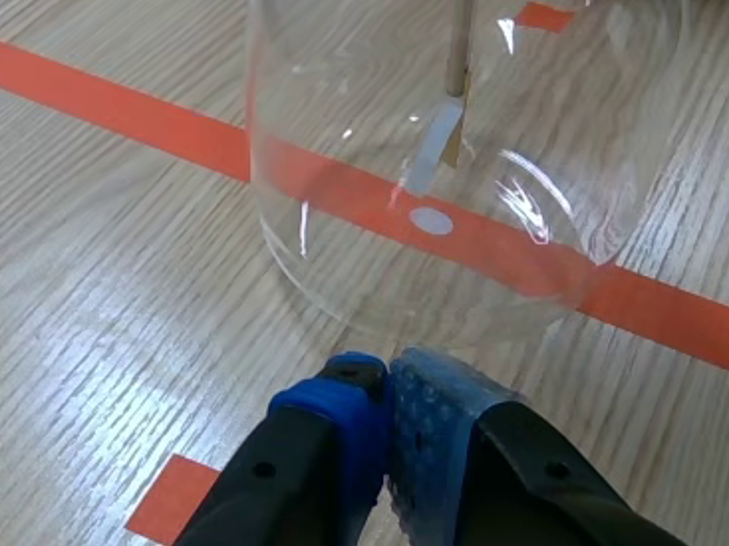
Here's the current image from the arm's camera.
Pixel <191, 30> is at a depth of 0.277 meters.
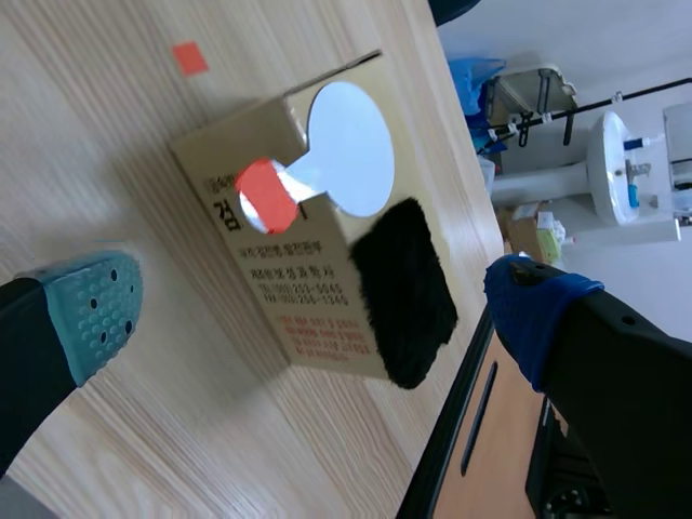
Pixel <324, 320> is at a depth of 0.256 meters.
